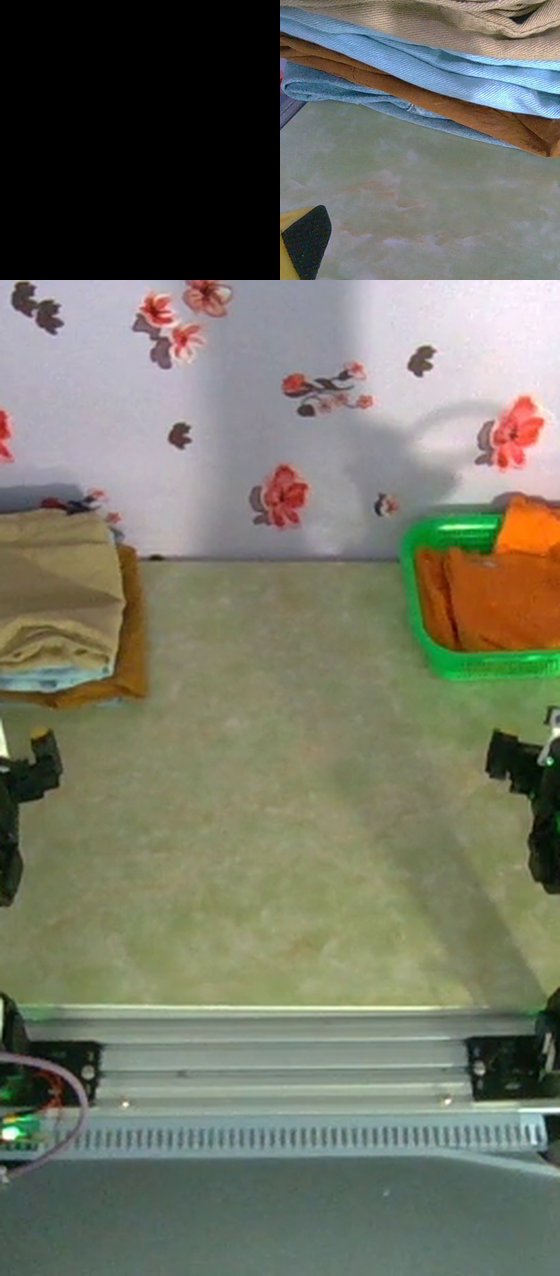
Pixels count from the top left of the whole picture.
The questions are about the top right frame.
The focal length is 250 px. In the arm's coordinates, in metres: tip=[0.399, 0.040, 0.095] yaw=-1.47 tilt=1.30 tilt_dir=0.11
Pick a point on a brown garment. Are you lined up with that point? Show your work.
Brown garment: pixel (550, 135)
Going straight down, the gripper lands at: (451, 270)
Gap right in the image ≈ 0.073 m
Gap up in the image ≈ 0.081 m
Image right, in the arm's axes = (cos(yaw), sin(yaw)) = (cos(-1.47), sin(-1.47)) = (0.101, -0.995)
Image up, in the arm's axes = (-sin(yaw), cos(yaw)) = (0.995, 0.101)
Move = gap right * image right + gap up * image up = 0.073 * (0.101, -0.995) + 0.081 * (0.995, 0.101) = (0.088, -0.064) m
New position = tip + move = (0.399, 0.040) + (0.088, -0.064) = (0.487, -0.024) m
Length of the move = sqrt(0.088^2 + (-0.064)^2) = 0.109 m
Lined up (within 0.02 m)? 0.109 >= 0.02, so no
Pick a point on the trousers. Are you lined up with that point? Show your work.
Trousers: pixel (454, 10)
Going straight down, the gripper lands at: (451, 270)
Gap right in the image ≈ 0.002 m
Gap up in the image ≈ 0.097 m
Image right, in the arm's axes = (cos(yaw), sin(yaw)) = (cos(-1.47), sin(-1.47)) = (0.101, -0.995)
Image up, in the arm's axes = (-sin(yaw), cos(yaw)) = (0.995, 0.101)
Move = gap right * image right + gap up * image up = 0.002 * (0.101, -0.995) + 0.097 * (0.995, 0.101) = (0.097, 0.008) m
New position = tip + move = (0.399, 0.040) + (0.097, 0.008) = (0.496, 0.048) m
Length of the move = sqrt(0.097^2 + 0.008^2) = 0.097 m
Lined up (within 0.02 m)? 0.097 >= 0.02, so no
